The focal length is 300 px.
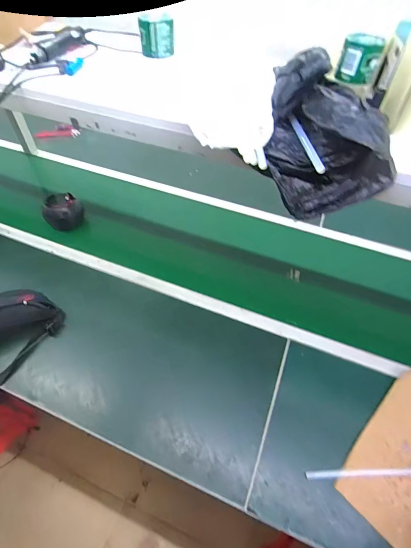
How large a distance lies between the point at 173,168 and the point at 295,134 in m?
0.88

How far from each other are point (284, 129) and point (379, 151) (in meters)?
0.17

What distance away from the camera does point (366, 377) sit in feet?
2.47

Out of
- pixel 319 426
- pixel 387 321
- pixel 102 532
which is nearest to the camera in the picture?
pixel 319 426

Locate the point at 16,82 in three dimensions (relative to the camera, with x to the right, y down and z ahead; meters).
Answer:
(-0.387, -0.393, 0.624)

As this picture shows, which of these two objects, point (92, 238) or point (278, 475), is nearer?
point (278, 475)

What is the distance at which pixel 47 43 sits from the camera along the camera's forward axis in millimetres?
704

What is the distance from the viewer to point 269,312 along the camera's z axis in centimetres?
119.7

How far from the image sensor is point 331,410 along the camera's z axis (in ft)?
2.33

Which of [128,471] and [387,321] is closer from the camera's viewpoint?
[128,471]

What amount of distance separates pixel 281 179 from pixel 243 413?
1.741 ft

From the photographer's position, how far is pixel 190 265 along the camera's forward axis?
1281 millimetres

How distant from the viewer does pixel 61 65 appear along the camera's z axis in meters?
0.66

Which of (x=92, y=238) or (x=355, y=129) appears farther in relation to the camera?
(x=92, y=238)

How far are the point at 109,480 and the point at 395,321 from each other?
1378 millimetres

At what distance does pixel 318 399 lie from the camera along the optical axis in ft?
2.37

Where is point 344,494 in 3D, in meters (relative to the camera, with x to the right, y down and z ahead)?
(0.279, 0.440, 0.609)

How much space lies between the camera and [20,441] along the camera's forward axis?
49.77 inches

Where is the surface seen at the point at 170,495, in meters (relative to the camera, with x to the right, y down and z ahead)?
(-0.138, 0.859, 1.180)

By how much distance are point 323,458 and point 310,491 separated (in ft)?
0.23

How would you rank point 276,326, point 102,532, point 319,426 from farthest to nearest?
1. point 102,532
2. point 276,326
3. point 319,426

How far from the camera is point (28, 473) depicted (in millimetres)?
1204

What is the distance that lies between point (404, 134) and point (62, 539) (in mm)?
1631
